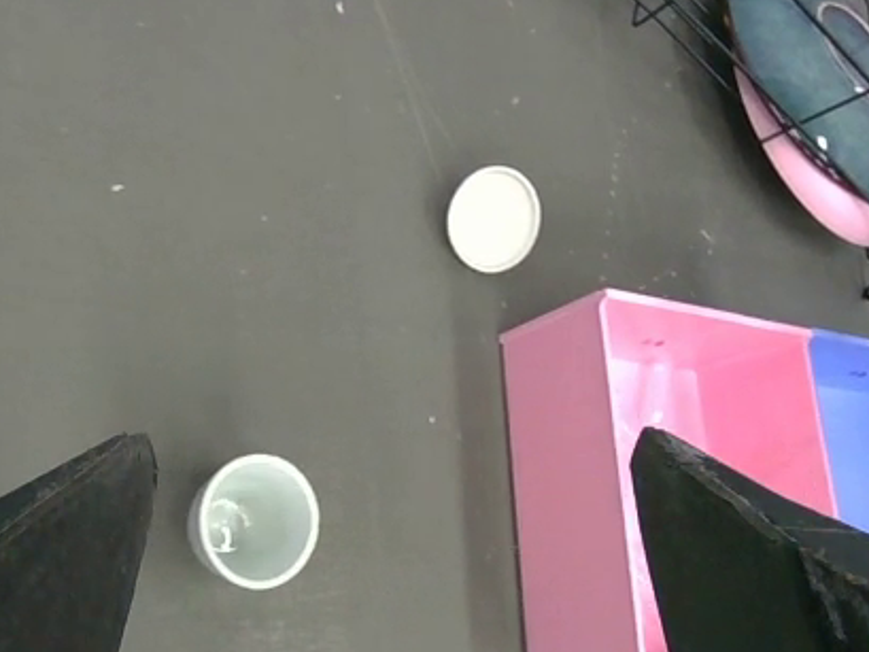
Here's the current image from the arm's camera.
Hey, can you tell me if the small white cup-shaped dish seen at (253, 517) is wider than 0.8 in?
yes

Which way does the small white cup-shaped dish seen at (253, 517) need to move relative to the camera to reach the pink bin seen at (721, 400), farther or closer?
farther

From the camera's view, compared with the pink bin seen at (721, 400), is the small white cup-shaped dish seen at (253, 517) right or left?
left

